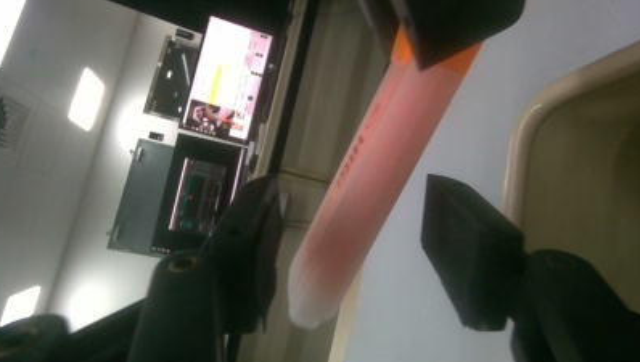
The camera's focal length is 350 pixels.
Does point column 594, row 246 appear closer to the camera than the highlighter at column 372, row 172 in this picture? no
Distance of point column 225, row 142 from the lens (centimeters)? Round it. ~181 centimeters
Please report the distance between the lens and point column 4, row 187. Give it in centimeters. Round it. ~286 centimeters
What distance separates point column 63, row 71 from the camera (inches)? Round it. ~126 inches
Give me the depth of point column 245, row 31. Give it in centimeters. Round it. ~181 centimeters
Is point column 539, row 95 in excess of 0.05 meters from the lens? yes
